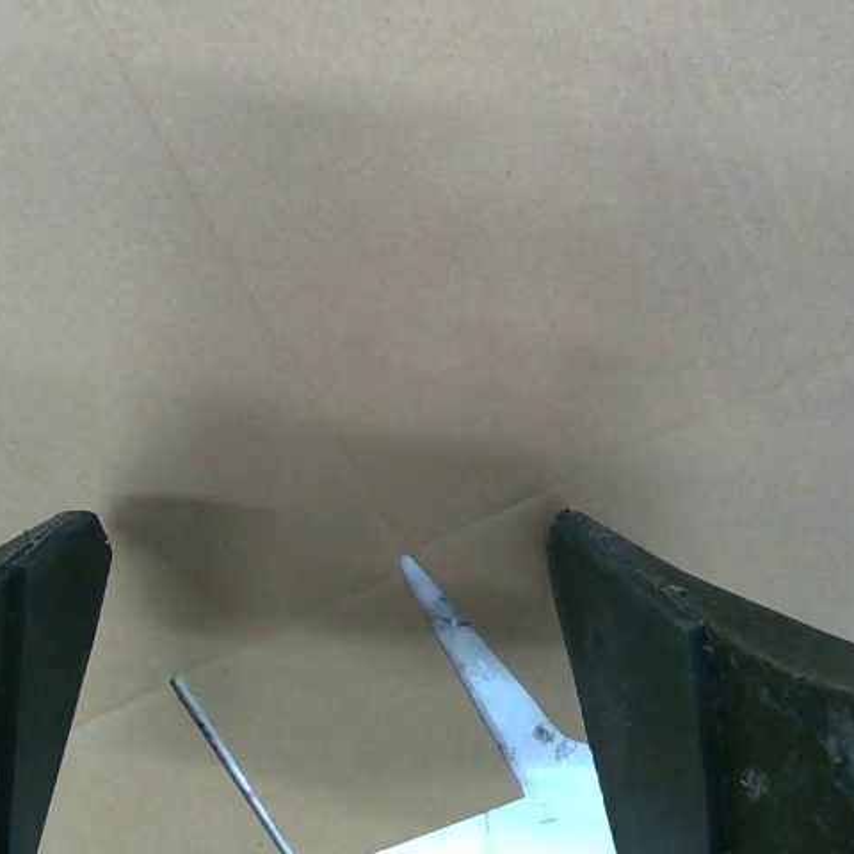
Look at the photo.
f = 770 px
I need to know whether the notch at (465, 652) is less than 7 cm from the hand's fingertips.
yes
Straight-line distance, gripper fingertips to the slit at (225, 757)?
The distance from the fingertips to the slit at (225, 757) is 0.064 m.
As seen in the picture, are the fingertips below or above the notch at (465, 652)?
In the picture, the fingertips are above the notch at (465, 652).
